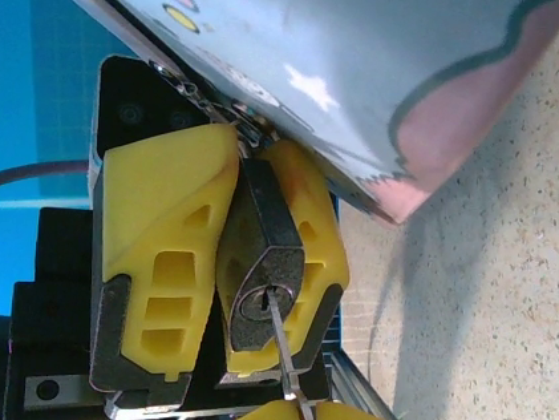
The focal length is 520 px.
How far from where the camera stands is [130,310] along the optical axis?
11.4cm

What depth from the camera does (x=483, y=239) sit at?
269 mm

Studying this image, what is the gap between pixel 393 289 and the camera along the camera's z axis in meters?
0.437

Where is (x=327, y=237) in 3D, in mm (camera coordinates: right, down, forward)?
(11, 6, 118)

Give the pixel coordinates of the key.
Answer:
(290, 363)

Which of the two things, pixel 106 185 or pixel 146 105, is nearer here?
pixel 106 185

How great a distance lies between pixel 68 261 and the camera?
0.163 m

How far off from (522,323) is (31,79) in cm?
71.5

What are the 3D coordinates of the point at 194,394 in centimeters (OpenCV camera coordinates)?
(-2.4, 5.3, 14.8)

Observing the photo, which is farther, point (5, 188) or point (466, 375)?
point (5, 188)

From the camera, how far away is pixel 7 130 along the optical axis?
73.1cm

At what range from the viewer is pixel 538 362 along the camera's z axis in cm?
21.8

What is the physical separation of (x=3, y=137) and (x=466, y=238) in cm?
66.4

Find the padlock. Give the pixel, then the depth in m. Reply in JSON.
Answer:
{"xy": [262, 261], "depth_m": 0.097}

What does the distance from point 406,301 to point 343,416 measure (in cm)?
33.3

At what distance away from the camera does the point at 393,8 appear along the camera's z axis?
0.039m

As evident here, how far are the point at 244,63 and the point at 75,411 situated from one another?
0.416 feet

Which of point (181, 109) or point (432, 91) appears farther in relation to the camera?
point (181, 109)

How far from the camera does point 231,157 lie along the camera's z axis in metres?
0.106
